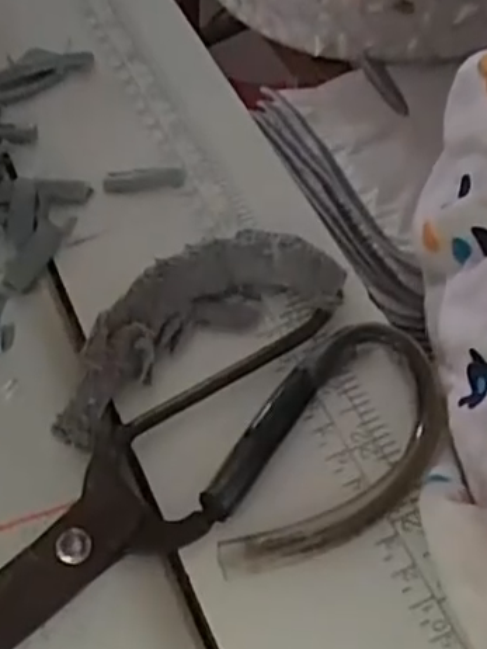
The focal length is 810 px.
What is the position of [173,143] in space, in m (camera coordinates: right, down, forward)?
(-0.029, -0.074, 0.331)

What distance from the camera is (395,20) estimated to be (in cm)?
69.9

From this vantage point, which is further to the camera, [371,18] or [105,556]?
[371,18]

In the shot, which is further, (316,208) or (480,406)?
(316,208)

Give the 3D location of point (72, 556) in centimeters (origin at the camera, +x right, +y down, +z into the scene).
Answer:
(-5.0, 6.8, 23.5)

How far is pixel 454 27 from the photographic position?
2.270 ft

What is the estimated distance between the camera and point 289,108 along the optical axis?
2.334 ft

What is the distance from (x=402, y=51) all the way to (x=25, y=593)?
632 millimetres

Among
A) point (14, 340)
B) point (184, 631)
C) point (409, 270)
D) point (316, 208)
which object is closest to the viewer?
point (184, 631)

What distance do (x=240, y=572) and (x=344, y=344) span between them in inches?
3.21

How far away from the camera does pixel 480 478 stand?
0.761ft

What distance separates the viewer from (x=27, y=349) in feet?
0.917

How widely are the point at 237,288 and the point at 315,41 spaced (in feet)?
1.690

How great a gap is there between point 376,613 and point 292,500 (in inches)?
1.57

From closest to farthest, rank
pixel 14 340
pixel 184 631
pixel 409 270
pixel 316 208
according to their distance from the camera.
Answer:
pixel 184 631
pixel 14 340
pixel 409 270
pixel 316 208

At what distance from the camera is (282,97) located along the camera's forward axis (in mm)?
717

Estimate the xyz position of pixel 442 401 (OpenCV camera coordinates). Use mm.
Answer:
(64, 25, 267)

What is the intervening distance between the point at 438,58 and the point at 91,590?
61.9 cm

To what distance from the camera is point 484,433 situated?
9.26 inches

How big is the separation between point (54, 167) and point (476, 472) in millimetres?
197

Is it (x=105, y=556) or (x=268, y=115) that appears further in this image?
(x=268, y=115)

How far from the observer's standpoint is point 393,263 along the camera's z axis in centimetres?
62.1

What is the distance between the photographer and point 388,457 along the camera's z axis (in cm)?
26.2
